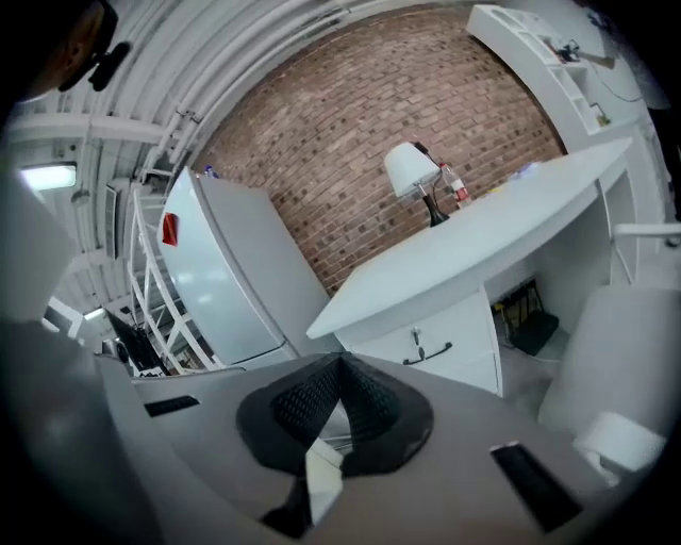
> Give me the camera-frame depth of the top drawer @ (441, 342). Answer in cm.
Depth: 29.2 centimetres.
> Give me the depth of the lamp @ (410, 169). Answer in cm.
Depth: 51.2 centimetres.
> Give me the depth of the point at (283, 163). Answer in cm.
Depth: 91.4 centimetres.
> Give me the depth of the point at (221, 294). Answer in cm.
Depth: 51.6 centimetres.
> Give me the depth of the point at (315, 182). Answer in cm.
Depth: 90.4 centimetres.
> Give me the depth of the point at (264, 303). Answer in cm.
Depth: 54.2 centimetres.
